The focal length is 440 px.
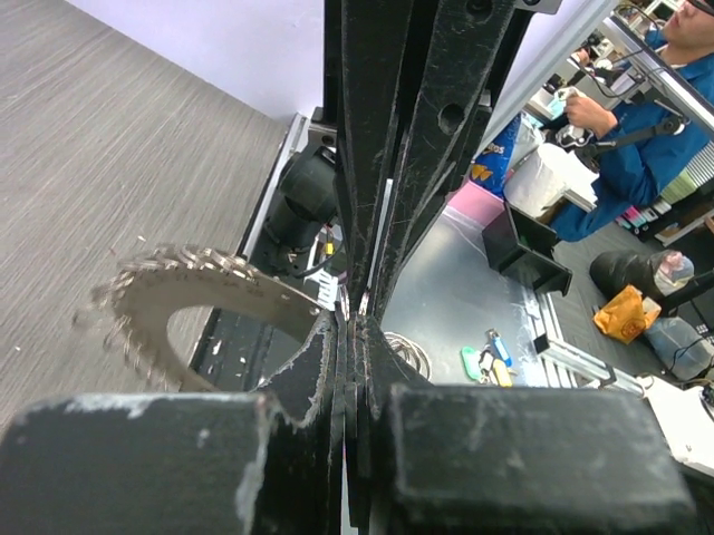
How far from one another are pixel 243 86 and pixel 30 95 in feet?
1.02

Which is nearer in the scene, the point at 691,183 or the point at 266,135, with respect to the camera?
the point at 266,135

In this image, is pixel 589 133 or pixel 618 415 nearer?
pixel 618 415

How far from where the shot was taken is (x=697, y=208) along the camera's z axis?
4117 millimetres

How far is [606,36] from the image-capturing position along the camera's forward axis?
0.80m

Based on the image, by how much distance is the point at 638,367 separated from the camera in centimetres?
275.7

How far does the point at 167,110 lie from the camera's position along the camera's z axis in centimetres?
60.7

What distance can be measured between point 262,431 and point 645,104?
147.8cm

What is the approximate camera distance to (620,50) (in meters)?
0.81

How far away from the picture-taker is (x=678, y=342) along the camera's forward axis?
292.6 cm

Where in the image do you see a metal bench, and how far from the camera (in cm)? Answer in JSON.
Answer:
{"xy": [469, 290], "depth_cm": 73.5}

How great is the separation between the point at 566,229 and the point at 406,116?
146.3 centimetres

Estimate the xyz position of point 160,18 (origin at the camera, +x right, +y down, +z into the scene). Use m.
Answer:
(-0.301, -0.383, 0.658)

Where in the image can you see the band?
[179,292]

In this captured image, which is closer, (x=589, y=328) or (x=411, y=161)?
(x=411, y=161)

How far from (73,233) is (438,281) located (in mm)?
500

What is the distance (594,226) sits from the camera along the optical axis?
4.624ft

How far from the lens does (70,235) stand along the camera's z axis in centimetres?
42.3

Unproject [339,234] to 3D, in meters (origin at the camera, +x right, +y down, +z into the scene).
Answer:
(-0.027, -0.052, 0.643)
